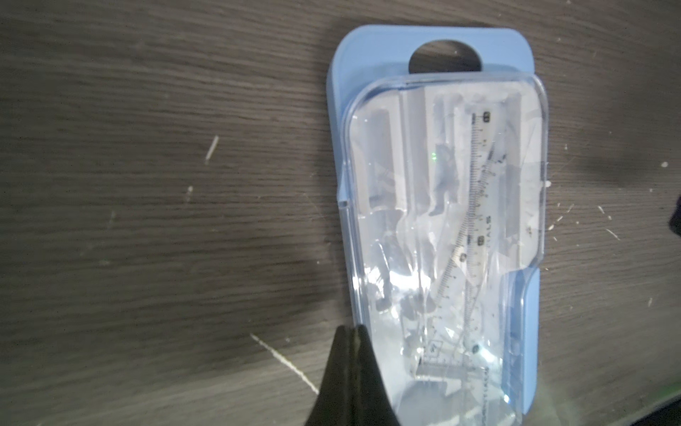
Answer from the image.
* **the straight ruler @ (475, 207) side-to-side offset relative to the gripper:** right: 5.7 cm
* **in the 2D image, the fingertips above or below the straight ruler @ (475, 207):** below
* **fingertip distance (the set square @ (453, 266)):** 5.5 cm
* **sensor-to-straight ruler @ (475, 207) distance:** 10.4 cm
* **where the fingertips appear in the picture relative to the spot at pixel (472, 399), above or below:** above
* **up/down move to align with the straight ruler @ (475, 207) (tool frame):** up: 4.1 cm
